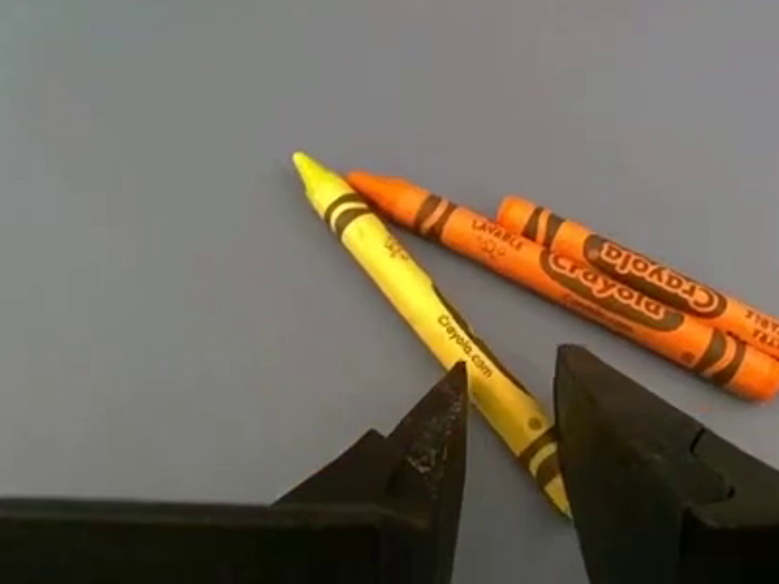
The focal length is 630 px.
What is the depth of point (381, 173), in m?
0.14
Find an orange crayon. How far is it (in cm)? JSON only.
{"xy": [567, 281], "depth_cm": 11.7}
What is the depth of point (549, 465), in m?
0.10
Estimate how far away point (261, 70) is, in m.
0.15
